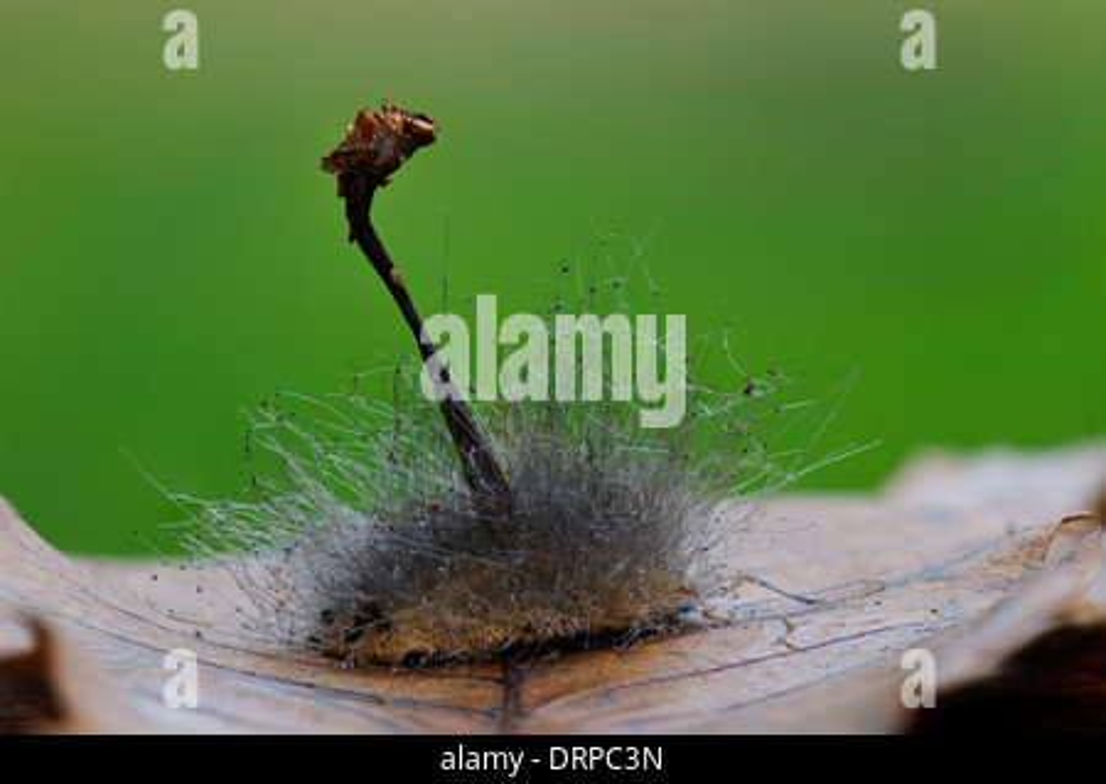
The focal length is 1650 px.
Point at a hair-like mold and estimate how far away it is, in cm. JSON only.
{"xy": [487, 482], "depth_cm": 10.4}
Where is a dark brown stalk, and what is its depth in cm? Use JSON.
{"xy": [357, 190], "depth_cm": 10.1}
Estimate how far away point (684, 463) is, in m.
0.110
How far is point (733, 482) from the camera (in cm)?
11.2
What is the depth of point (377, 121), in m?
0.100
